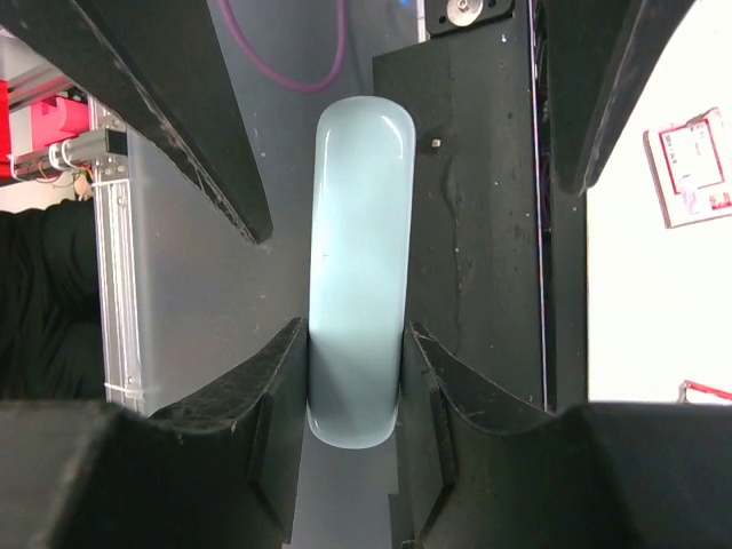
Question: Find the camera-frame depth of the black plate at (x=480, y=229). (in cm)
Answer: 36.2 cm.

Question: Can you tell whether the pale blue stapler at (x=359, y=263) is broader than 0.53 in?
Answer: Yes.

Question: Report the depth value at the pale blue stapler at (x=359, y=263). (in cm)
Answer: 12.8 cm.

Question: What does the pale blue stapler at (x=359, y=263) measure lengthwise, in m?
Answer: 0.104 m.

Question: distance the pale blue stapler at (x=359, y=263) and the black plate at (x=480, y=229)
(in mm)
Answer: 255 mm.

